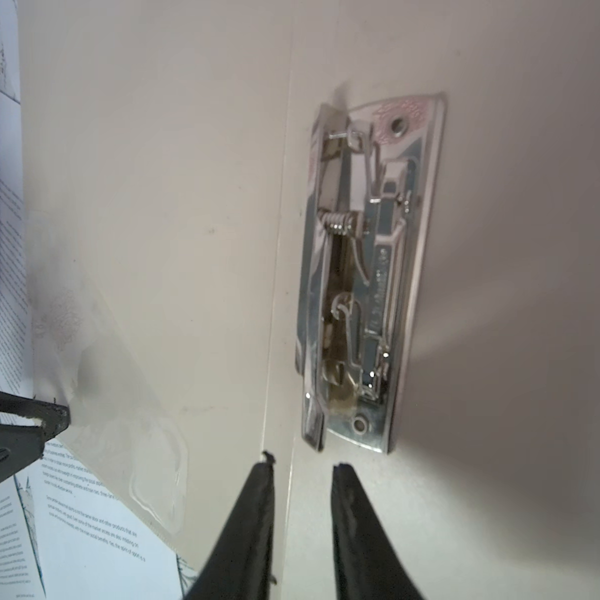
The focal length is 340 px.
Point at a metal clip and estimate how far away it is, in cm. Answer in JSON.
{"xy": [374, 146], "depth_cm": 10.4}
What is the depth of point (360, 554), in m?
0.06
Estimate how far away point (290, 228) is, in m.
0.12
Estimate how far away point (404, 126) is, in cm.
9.9
